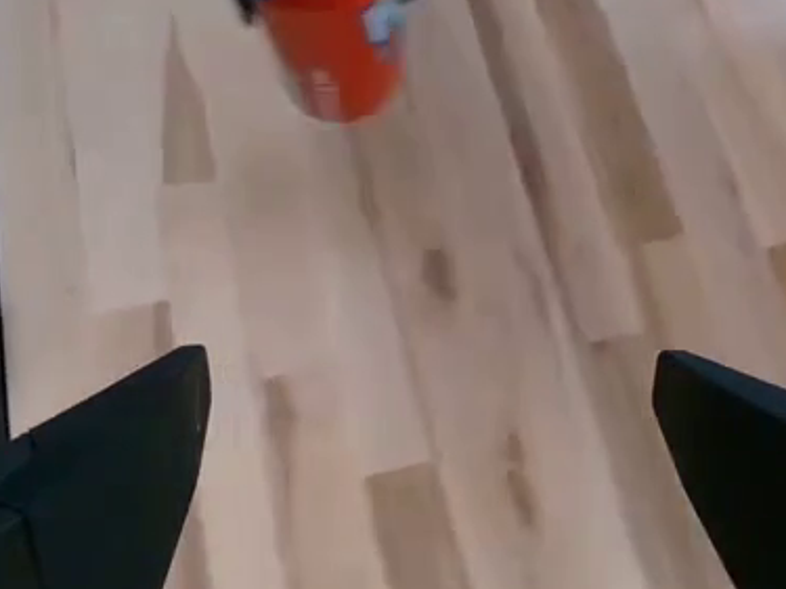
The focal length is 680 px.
- end effector to the carried can at (330, 7) axial: 17.7 centimetres.
- the carried can at (330, 7) L/R: Left.
